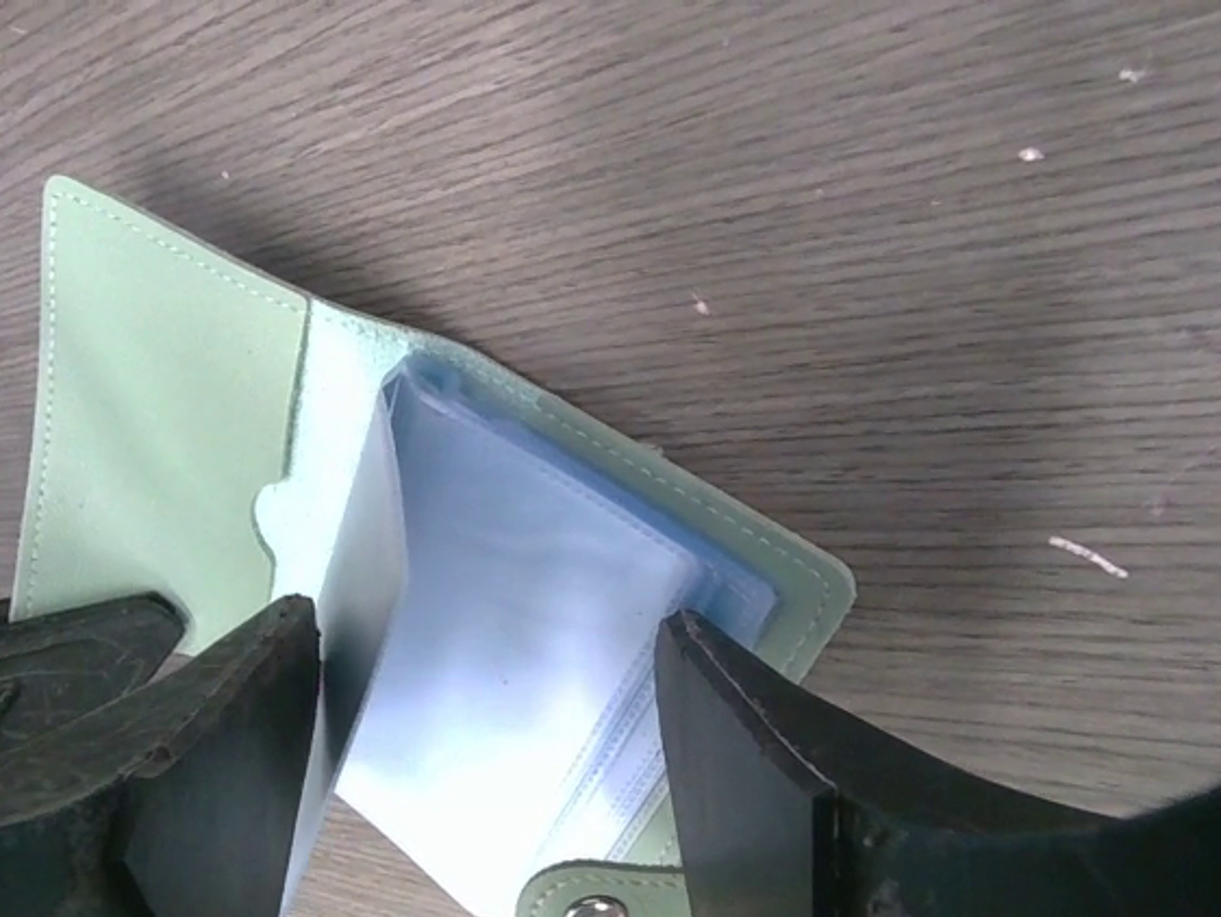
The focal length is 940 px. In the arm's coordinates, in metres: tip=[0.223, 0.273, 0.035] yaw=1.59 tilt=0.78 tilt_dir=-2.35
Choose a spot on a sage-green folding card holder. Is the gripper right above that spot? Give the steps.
Sage-green folding card holder: pixel (214, 374)
Going straight down, the gripper lands at: (527, 605)
Gap right in the image: about -0.067 m
Gap up in the image: about 0.032 m
Image right, in the arm's axes = (cos(yaw), sin(yaw)) = (cos(1.59), sin(1.59)) = (-0.019, 1.000)
Image up, in the arm's axes = (-sin(yaw), cos(yaw)) = (-1.000, -0.019)
Move = gap right * image right + gap up * image up = -0.067 * (-0.019, 1.000) + 0.032 * (-1.000, -0.019) = (-0.031, -0.068) m
New position = tip + move = (0.223, 0.273) + (-0.031, -0.068) = (0.192, 0.205) m
Length of the move = sqrt((-0.031)^2 + (-0.068)^2) = 0.075 m
Lined up (within 0.02 m)? 0.075 >= 0.02, so no
